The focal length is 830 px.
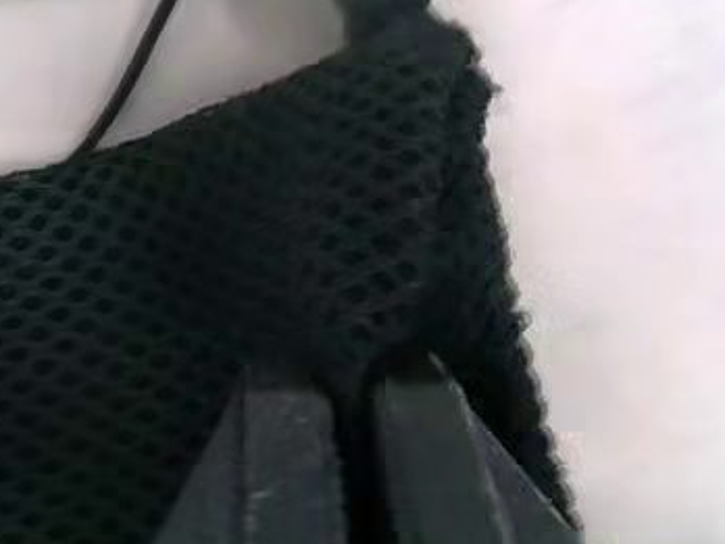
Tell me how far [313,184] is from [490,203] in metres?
0.02

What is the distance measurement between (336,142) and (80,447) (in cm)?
4.7

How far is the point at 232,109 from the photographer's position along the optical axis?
100mm

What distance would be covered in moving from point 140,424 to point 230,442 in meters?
0.03

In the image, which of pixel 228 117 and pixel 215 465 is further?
pixel 228 117

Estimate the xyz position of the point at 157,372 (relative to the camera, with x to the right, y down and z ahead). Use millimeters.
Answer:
(-25, 12, 97)

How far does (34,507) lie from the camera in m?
0.09

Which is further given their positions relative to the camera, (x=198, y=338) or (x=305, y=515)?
(x=198, y=338)

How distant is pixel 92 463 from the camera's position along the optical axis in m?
0.09

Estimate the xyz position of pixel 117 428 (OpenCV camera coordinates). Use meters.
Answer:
(-0.029, 0.019, 0.095)

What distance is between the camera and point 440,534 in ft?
0.21

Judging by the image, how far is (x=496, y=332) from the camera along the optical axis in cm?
8.9

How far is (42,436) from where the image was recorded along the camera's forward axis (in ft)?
0.31

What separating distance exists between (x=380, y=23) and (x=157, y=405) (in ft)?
0.17

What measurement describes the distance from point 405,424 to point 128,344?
0.136 ft

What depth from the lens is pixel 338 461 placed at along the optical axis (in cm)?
6.9

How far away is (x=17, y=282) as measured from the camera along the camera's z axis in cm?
9.7

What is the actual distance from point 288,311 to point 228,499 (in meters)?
0.03

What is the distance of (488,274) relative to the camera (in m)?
0.09

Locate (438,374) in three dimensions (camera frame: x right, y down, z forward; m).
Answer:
(0.007, 0.009, 0.077)
